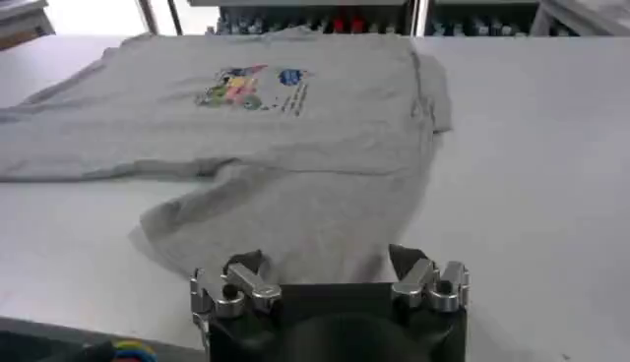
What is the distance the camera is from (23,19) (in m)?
1.077

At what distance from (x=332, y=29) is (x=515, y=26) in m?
0.719

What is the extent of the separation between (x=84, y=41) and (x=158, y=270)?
711 millimetres

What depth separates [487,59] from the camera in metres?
0.508

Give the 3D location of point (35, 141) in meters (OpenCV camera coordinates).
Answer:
(-0.335, -0.055, 0.382)

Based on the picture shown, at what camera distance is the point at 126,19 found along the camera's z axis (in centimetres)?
214.1

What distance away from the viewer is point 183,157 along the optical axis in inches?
13.34

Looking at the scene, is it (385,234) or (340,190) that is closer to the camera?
(385,234)

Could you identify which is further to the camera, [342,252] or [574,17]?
[574,17]

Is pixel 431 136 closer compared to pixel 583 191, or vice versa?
pixel 583 191

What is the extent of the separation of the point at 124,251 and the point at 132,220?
0.033 meters

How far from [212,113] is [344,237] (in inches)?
10.25

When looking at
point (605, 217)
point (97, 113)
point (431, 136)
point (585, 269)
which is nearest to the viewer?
point (585, 269)

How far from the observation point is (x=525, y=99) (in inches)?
15.84

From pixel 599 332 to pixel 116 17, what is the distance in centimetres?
275.1

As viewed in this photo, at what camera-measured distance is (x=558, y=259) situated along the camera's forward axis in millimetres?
228

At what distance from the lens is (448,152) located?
0.327 metres

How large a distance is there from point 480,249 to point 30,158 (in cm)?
45.7

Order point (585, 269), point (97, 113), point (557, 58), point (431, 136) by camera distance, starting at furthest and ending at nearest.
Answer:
point (557, 58) > point (97, 113) > point (431, 136) > point (585, 269)

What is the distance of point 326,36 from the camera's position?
62.9 centimetres

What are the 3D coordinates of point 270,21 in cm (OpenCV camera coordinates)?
(-22.4, -76.8, 150.0)

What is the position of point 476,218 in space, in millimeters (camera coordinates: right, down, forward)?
(127, 25, 260)

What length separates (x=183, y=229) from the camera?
0.266 m
